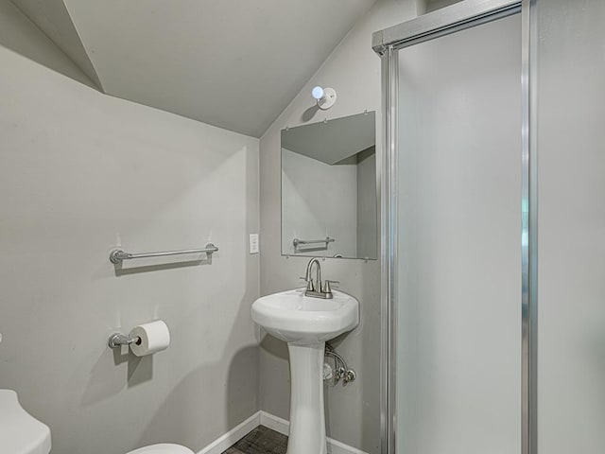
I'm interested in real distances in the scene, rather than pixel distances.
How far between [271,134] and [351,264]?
38.9 inches

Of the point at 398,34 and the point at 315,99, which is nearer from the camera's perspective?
the point at 398,34

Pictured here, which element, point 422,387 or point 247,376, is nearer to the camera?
point 422,387

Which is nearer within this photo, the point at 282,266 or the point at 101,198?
the point at 101,198

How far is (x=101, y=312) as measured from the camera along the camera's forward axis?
1462mm

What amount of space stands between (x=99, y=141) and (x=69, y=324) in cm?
76

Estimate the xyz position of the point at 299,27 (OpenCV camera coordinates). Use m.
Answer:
(-0.02, -1.00, 1.72)

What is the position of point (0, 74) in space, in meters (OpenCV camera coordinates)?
(-1.04, -0.53, 1.18)

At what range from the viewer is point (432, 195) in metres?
1.29

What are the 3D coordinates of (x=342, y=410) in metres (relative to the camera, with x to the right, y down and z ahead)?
(0.23, 1.04, 1.94)

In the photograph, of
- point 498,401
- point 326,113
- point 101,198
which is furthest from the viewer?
point 326,113

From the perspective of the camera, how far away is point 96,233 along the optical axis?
4.75 ft

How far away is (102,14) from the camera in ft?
4.10

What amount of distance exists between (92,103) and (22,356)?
1.01m

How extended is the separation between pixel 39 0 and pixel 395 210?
4.80 ft

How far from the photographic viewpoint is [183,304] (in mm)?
1813

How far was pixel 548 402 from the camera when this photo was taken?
105cm

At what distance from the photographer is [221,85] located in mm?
1792

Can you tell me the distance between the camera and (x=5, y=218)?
119cm

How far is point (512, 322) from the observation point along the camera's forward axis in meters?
1.13

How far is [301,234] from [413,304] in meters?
0.95

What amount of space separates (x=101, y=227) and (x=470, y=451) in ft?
5.50

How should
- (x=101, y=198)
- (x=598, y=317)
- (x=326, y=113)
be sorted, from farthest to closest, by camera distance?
(x=326, y=113) > (x=101, y=198) > (x=598, y=317)
